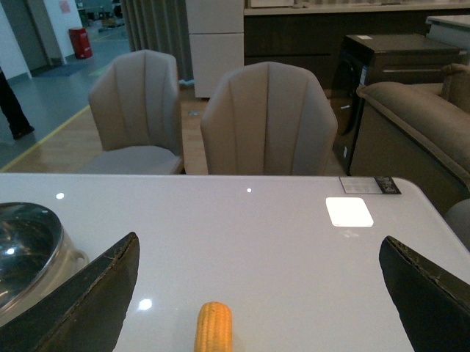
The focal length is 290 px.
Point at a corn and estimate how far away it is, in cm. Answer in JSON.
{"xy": [214, 318], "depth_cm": 37.9}
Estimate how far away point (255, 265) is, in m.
0.538
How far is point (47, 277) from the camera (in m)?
0.362
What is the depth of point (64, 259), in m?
0.390
